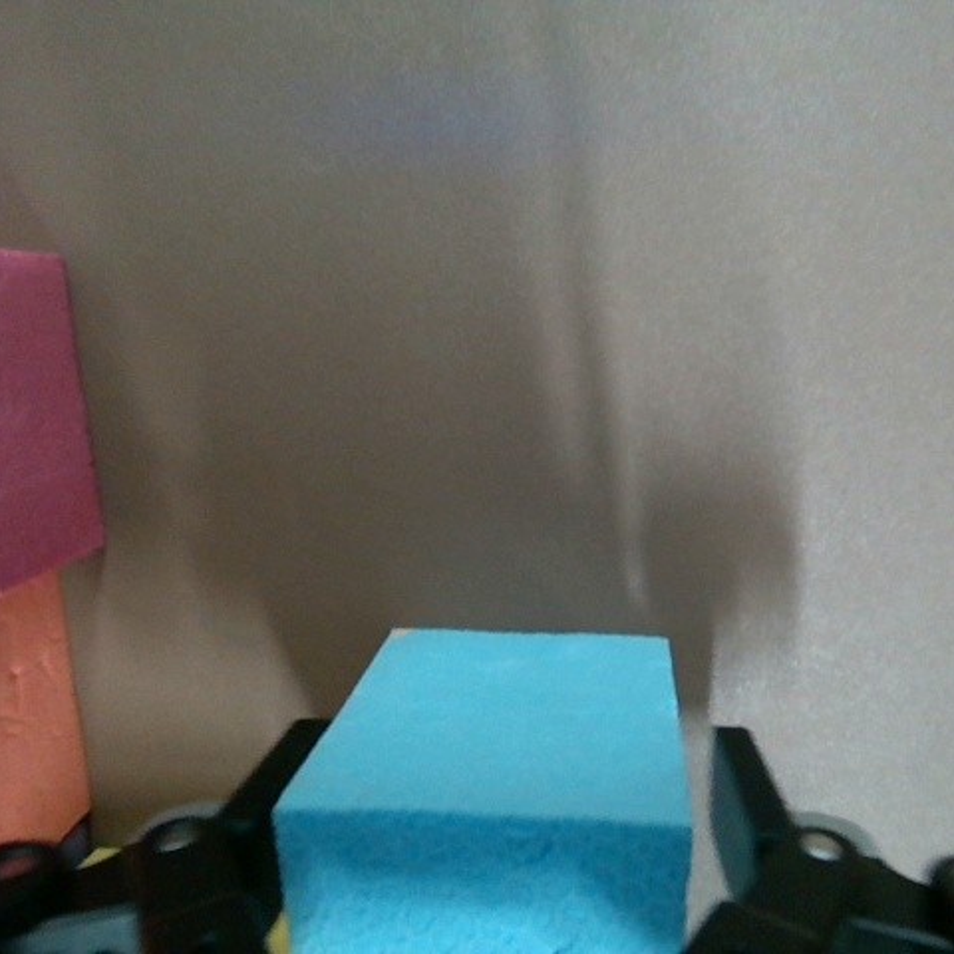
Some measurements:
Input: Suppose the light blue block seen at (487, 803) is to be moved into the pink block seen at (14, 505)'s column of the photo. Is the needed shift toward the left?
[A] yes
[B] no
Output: [A] yes
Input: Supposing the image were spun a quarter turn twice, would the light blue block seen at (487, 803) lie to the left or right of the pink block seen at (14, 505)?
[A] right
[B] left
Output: [B] left
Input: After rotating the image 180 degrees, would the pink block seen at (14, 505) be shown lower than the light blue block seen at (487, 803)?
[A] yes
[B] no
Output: [A] yes
